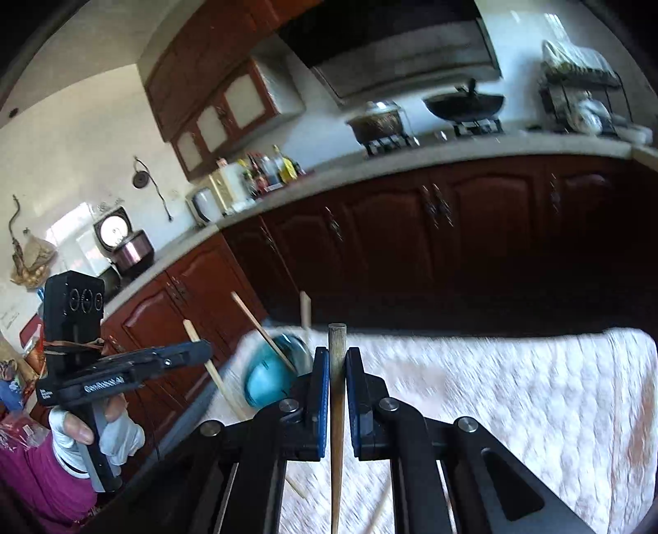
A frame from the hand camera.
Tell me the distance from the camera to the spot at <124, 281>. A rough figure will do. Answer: 1.09 metres.
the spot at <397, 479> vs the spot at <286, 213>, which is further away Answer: The spot at <286, 213>.
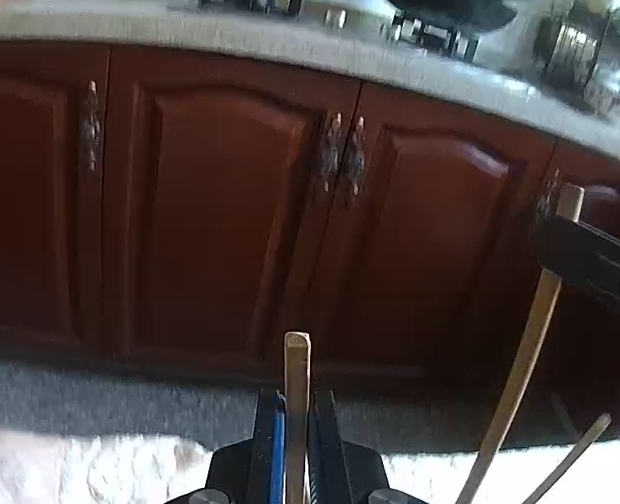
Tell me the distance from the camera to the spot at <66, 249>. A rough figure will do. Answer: 0.85 metres.
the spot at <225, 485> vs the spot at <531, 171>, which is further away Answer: The spot at <531, 171>.
